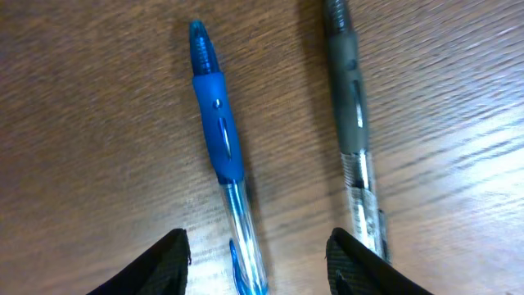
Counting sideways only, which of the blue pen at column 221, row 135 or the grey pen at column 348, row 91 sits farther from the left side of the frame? The grey pen.
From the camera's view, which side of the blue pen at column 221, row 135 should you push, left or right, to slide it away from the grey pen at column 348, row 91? Right.
